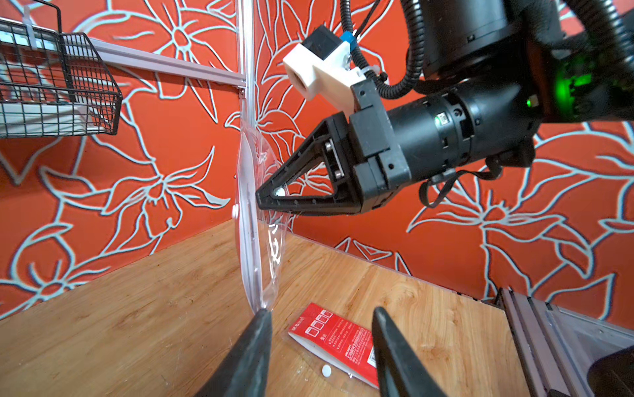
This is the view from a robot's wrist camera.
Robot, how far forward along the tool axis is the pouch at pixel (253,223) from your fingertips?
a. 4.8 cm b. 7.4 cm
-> b
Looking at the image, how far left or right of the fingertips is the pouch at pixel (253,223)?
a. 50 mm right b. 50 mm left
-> b
